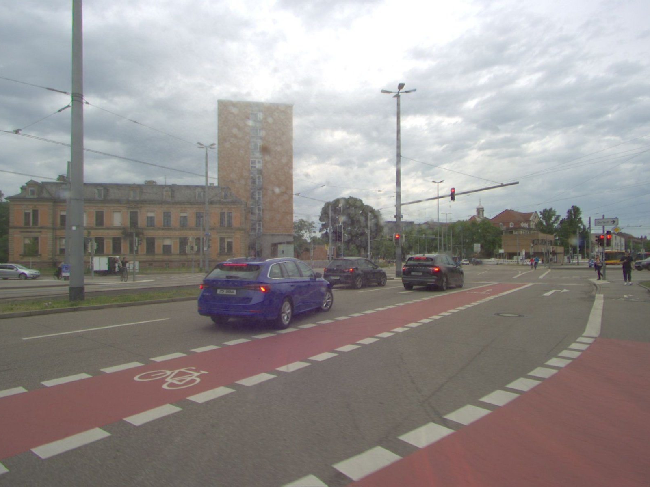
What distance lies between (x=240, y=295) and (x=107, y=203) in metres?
65.7

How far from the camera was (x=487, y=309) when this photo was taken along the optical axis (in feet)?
38.3

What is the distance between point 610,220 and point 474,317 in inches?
984

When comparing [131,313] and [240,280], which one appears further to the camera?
[131,313]

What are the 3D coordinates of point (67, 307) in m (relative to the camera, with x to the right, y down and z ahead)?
(-6.78, 1.63, 10.21)

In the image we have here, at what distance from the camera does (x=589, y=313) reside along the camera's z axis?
11.1 meters

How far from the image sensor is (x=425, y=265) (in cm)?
1742

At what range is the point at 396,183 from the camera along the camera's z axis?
99.8 feet

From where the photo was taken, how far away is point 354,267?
18.0 metres

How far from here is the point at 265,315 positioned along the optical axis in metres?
7.60

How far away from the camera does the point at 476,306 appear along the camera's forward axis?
40.7ft

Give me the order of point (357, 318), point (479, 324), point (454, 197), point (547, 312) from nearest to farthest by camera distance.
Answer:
point (479, 324), point (357, 318), point (547, 312), point (454, 197)

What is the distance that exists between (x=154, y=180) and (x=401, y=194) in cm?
5480

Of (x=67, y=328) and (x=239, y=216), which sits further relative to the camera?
(x=239, y=216)

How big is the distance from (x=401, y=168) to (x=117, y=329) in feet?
84.5

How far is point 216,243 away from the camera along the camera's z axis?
66033 millimetres

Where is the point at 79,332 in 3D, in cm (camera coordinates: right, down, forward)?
(-475, 165, 754)

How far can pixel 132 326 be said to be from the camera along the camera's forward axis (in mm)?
8249

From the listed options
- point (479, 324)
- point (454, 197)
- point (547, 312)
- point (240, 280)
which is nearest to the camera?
point (240, 280)

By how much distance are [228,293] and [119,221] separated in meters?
64.8

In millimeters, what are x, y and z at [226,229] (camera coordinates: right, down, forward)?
(-16556, -2341, 66414)

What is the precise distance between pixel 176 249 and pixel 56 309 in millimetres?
58159

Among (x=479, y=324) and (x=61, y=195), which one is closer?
(x=479, y=324)
